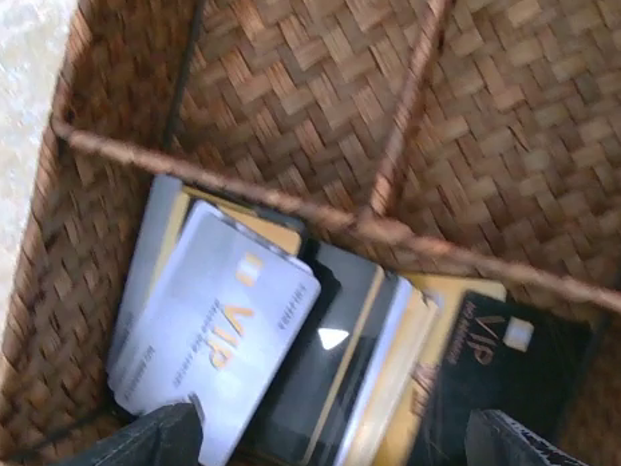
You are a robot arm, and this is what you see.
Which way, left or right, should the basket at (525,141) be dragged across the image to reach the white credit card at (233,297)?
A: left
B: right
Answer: A: left
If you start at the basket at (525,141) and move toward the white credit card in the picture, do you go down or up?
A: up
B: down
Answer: B: down
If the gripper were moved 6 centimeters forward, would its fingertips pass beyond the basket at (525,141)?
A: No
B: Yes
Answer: A: No
